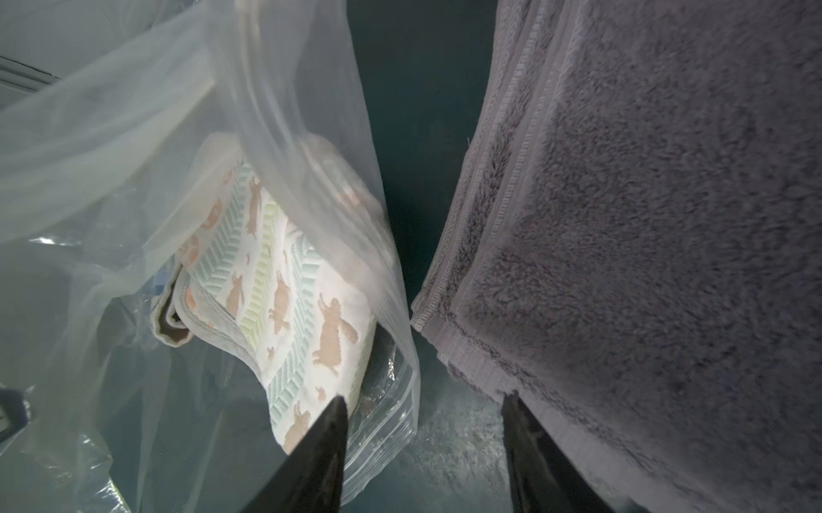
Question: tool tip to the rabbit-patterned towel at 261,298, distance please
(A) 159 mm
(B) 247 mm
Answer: (A)

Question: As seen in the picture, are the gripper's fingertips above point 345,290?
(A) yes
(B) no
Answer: (B)

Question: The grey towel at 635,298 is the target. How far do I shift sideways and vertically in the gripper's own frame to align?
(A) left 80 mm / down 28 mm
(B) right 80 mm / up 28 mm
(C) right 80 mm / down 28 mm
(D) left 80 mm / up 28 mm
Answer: (B)

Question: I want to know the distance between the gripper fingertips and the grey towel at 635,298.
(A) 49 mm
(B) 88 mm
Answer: (B)

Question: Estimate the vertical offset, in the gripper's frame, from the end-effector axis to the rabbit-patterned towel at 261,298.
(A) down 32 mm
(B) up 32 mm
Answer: (A)

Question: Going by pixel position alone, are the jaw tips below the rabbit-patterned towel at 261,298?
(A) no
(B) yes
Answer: (B)

